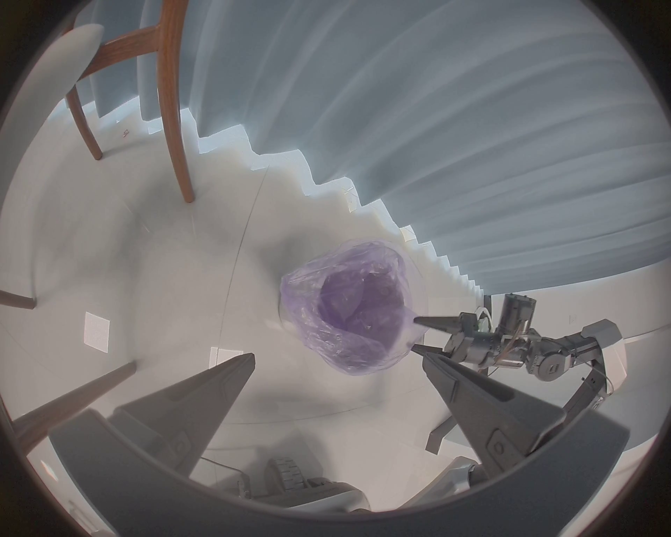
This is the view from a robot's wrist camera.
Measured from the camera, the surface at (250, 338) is 0.411 meters away.
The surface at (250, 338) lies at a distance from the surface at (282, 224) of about 0.326 meters.
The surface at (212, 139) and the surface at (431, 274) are 1.188 meters apart.
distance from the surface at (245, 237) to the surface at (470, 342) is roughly 0.531 meters
